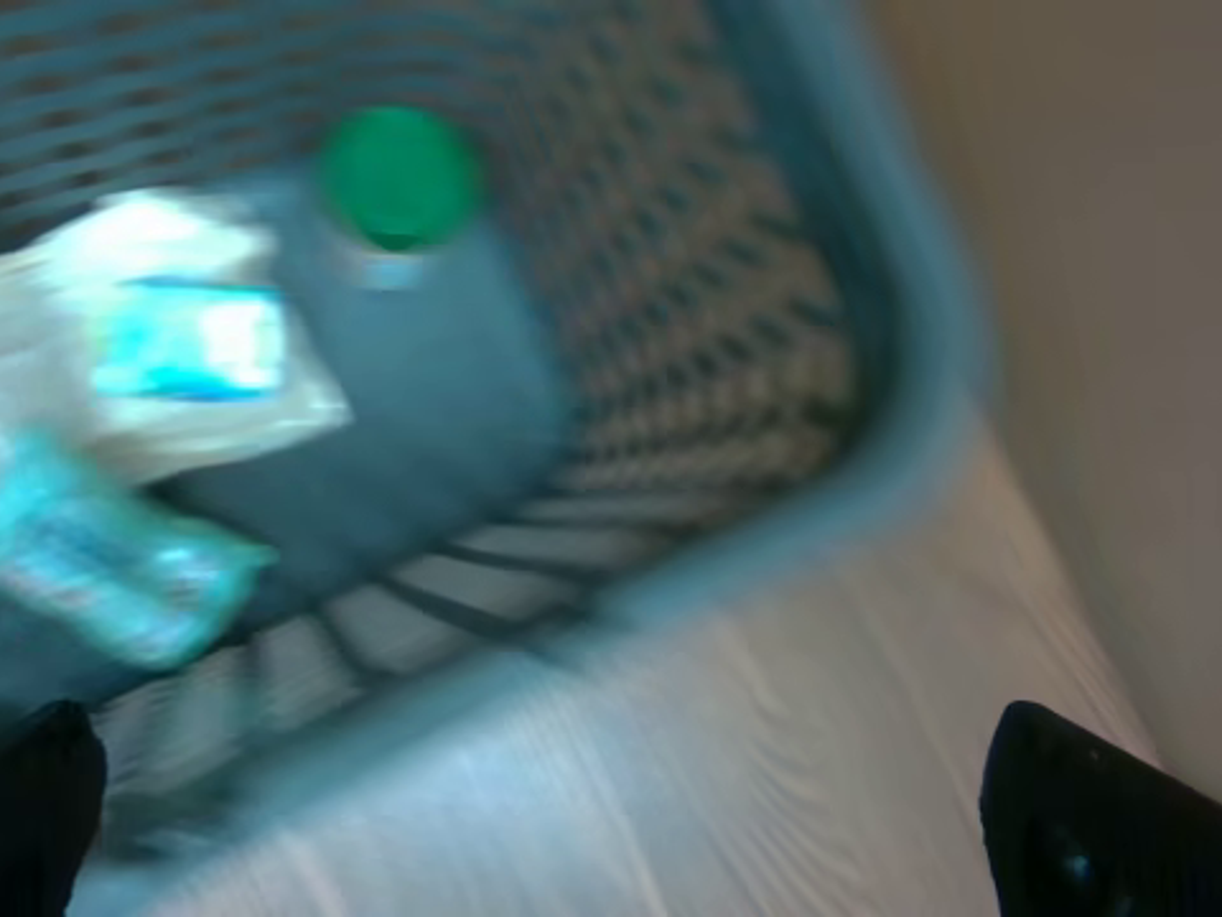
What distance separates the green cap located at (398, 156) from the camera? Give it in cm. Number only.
39.9
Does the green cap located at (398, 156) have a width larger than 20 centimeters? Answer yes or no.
no
